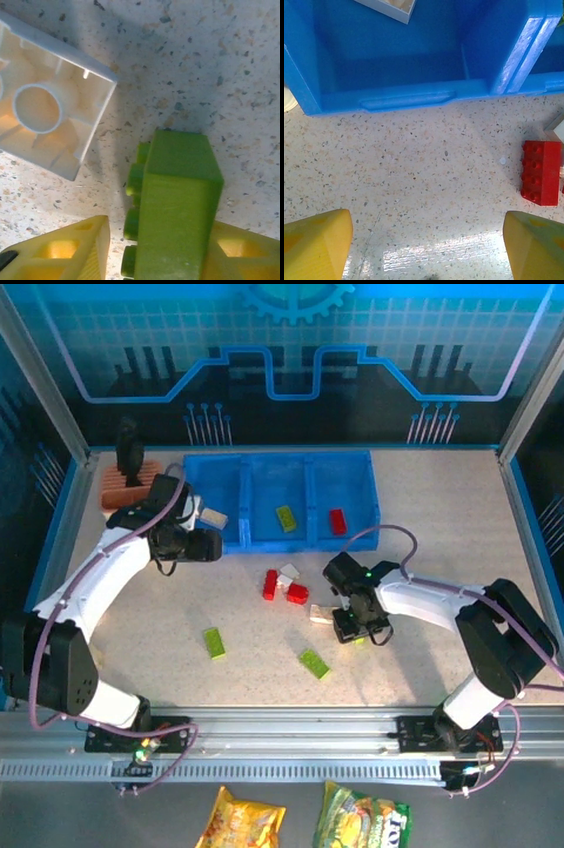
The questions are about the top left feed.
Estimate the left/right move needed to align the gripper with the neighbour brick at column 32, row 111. Left by 31 millimeters
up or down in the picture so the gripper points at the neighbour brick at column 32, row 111 Up
